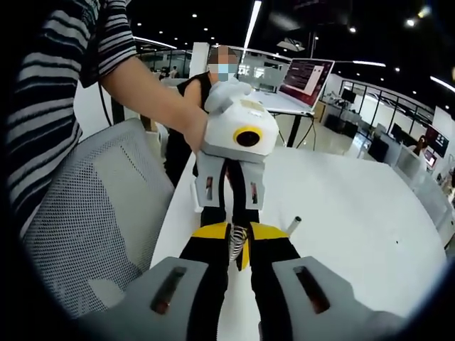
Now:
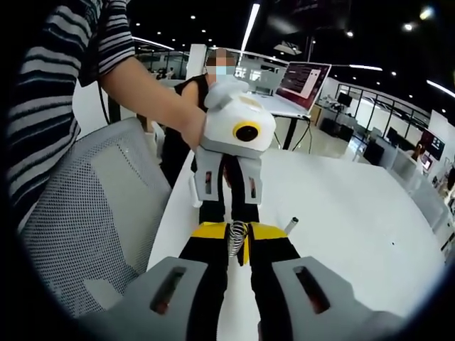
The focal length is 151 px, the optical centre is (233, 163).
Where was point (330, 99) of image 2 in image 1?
[334, 96]
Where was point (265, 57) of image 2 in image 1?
[268, 54]
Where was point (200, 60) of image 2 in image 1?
[202, 58]
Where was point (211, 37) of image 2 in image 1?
[213, 35]
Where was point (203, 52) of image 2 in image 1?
[206, 50]
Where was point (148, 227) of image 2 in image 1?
[151, 227]
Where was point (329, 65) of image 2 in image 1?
[332, 61]
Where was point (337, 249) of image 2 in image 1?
[340, 249]
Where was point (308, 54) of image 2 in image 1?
[311, 50]
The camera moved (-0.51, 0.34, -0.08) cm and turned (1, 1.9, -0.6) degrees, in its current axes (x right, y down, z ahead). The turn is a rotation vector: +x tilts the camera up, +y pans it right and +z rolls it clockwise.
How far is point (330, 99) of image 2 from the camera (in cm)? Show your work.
In image 1: (334, 96)
Lens distortion: too large to triangulate
Depth ≈ 399.5 cm
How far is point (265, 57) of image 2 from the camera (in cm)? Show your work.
In image 1: (268, 54)
Lens distortion: too large to triangulate
Depth ≈ 418.9 cm
